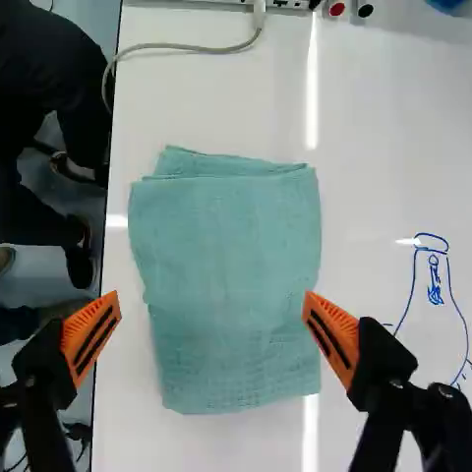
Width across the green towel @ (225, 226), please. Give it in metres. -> 0.169 m
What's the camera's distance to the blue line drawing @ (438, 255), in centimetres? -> 25.6 cm
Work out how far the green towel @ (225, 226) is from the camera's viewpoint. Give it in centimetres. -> 22.8 cm
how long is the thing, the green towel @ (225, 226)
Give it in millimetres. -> 246 mm
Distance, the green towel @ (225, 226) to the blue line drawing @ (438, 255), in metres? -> 0.240 m
